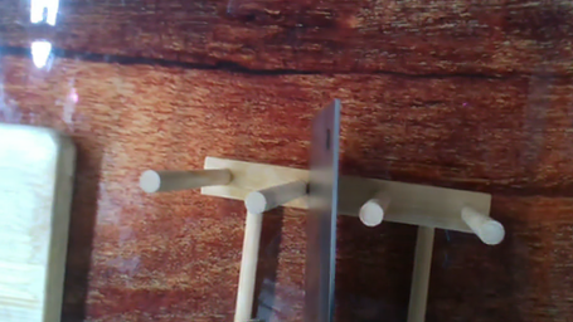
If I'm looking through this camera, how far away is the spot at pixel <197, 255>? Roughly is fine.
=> 33 centimeters
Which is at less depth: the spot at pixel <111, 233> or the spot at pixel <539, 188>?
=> the spot at pixel <539, 188>
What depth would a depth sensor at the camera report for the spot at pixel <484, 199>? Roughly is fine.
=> 30 centimeters
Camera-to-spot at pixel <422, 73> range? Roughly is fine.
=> 31 centimeters
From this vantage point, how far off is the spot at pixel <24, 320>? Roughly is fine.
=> 33 centimeters
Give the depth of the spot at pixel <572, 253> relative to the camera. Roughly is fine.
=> 29 centimeters
